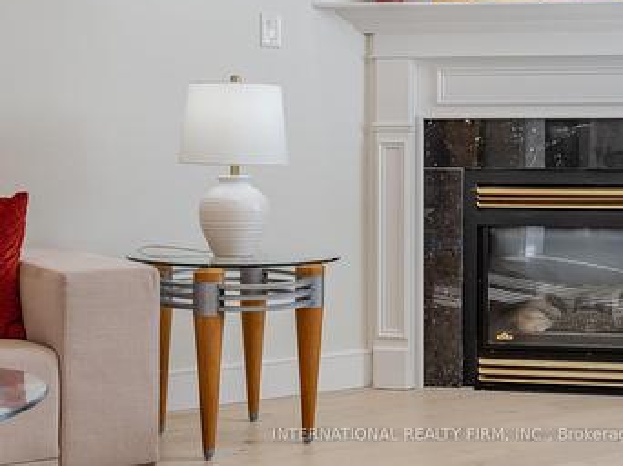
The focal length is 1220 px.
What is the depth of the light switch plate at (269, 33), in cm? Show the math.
Endpoints: (271, 13), (271, 48)
Real span ≈ 12.7 cm
Span in pixels = 48 - 13 = 35 px
Depth = focal length × real span / span in pixels = 1220 × 12.7 / 35 = 442.7 cm
